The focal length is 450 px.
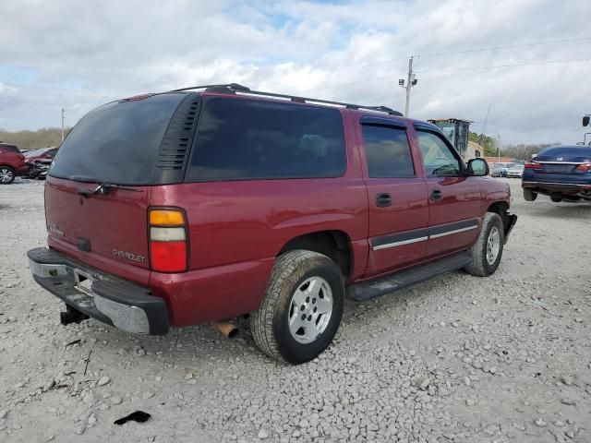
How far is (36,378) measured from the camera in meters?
2.84

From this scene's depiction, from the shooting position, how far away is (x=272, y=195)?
281 cm

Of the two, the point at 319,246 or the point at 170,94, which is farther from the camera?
the point at 319,246

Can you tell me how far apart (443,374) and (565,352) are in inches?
42.5

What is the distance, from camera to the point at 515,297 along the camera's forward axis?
15.1 ft

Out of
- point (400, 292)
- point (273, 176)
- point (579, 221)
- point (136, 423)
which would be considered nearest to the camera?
point (136, 423)

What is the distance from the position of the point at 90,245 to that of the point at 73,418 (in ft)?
3.35

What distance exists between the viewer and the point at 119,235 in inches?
104

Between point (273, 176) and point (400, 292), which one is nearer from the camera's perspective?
point (273, 176)

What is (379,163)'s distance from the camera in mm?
3738

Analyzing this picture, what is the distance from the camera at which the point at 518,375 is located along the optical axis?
10.00ft

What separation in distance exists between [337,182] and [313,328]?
1.05m

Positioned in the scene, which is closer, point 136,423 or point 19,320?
point 136,423

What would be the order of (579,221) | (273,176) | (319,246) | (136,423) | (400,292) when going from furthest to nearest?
1. (579,221)
2. (400,292)
3. (319,246)
4. (273,176)
5. (136,423)

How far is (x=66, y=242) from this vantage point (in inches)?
125

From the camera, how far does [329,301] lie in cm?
326

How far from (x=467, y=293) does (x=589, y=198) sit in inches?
278

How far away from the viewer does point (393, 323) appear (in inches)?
153

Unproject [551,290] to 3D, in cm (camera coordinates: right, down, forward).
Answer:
(274, 73, 485)

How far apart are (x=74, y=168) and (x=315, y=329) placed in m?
2.01

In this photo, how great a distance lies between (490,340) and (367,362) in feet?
3.61

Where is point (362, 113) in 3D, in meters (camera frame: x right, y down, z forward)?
(0.55, -0.89, 3.74)

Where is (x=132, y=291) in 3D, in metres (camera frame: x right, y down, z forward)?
(-0.91, 0.39, 2.54)
